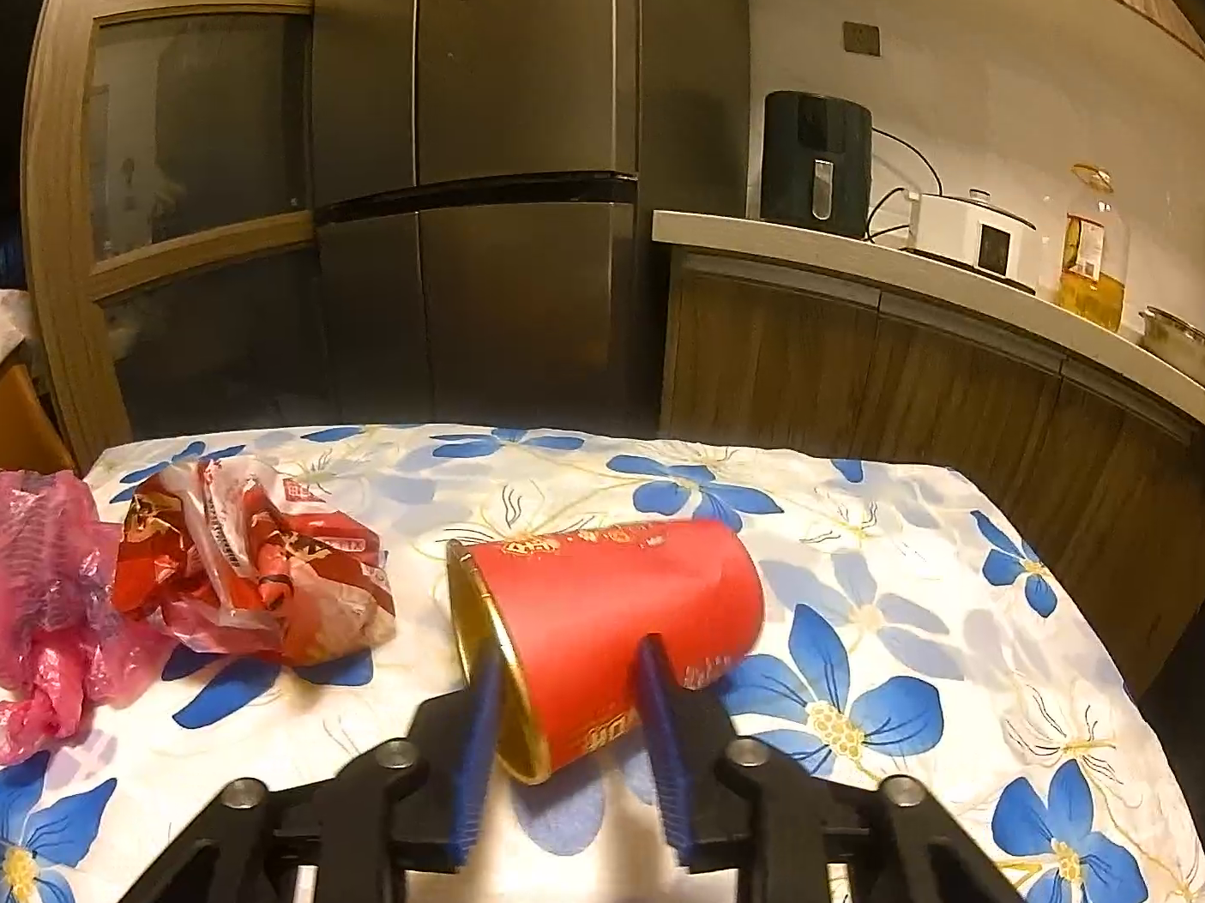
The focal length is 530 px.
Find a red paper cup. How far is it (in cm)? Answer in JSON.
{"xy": [617, 599], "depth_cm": 13.1}
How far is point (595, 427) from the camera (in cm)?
79.5
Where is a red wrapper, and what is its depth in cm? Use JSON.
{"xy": [263, 574], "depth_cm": 13.1}
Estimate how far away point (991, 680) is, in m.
0.17
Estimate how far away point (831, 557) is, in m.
0.25
